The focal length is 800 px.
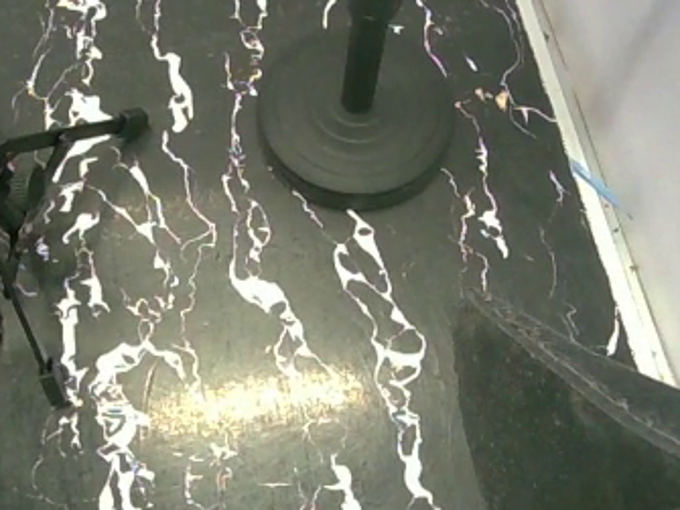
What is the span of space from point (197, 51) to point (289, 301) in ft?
0.53

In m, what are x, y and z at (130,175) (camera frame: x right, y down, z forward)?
(-0.116, -0.044, 0.429)

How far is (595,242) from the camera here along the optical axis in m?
0.44

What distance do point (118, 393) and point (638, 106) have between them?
29.9cm

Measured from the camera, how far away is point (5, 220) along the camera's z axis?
1.180ft

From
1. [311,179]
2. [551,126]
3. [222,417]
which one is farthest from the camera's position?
[551,126]

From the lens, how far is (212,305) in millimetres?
410

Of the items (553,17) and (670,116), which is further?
(553,17)

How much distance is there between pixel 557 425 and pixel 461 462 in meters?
0.30

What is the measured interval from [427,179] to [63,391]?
0.718 ft

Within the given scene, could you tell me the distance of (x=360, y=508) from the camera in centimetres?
38.5

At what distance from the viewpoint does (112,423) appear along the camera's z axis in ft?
1.27

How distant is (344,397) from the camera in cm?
40.1

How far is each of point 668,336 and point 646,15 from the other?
0.515 ft

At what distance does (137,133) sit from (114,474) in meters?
0.18

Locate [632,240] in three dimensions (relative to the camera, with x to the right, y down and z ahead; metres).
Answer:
(0.150, -0.008, 0.437)

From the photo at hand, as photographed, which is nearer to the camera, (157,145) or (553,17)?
(157,145)

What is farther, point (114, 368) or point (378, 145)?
point (378, 145)

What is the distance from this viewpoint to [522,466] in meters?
0.12

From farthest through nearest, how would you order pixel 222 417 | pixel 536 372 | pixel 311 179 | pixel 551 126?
1. pixel 551 126
2. pixel 311 179
3. pixel 222 417
4. pixel 536 372

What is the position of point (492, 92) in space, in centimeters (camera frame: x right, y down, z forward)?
(8.5, -9.2, 46.1)

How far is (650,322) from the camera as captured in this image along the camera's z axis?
42.3cm

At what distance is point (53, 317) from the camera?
402mm
